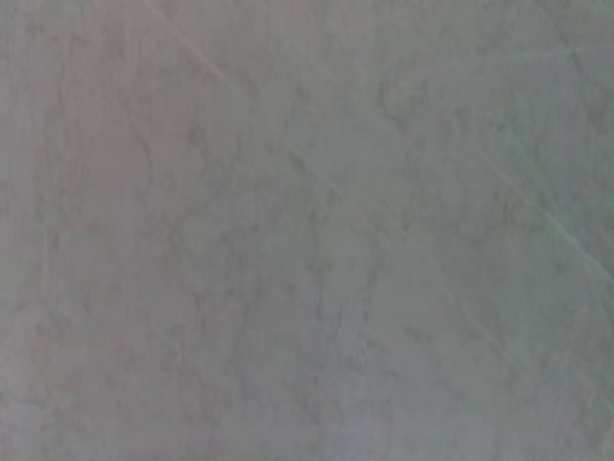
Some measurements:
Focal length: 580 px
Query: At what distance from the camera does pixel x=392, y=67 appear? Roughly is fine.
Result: ~19 in.
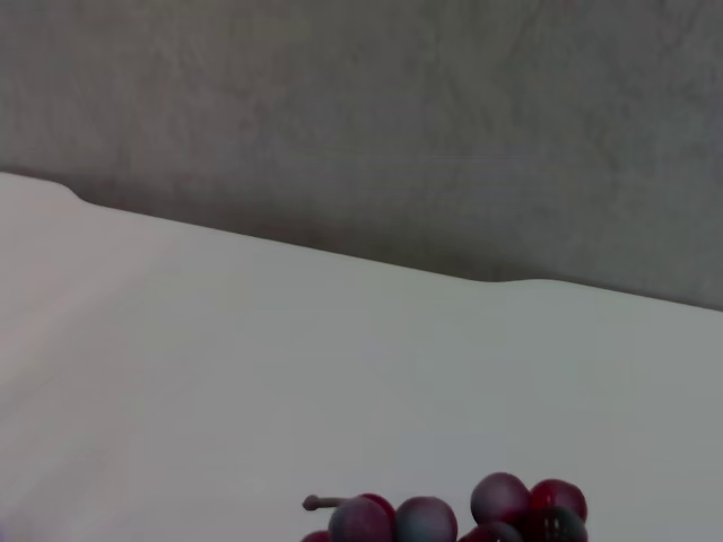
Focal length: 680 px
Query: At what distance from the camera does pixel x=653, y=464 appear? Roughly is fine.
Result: ~13 in.
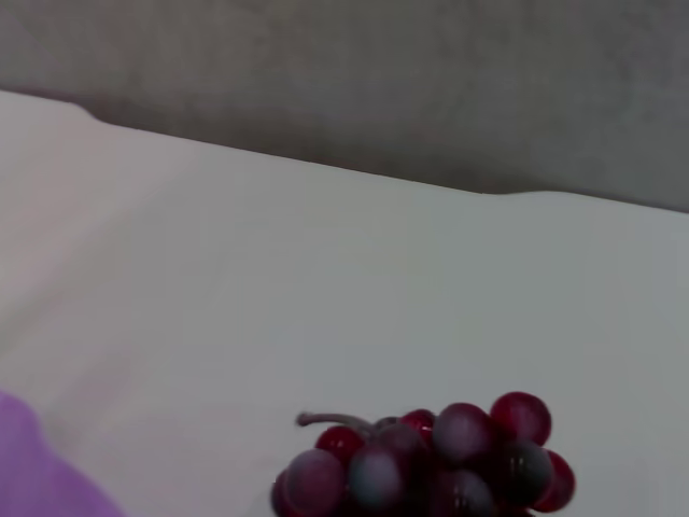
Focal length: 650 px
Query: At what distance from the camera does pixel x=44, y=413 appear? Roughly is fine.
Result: ~12 in.
